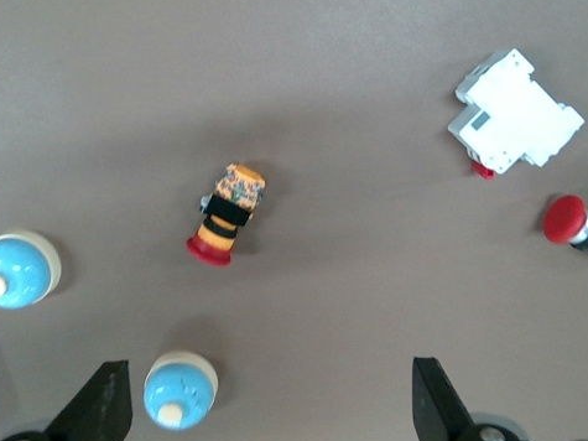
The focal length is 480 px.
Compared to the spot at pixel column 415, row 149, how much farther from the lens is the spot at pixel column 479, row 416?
2.8 inches

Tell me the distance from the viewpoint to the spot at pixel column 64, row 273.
16.5 inches

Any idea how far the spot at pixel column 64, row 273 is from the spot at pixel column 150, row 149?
5.4 inches

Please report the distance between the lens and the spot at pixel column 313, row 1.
13.3 inches

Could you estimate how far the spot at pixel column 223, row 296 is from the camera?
16.4 inches

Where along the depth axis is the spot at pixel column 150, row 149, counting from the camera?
14.9 inches

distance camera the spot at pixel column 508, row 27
13.2 inches

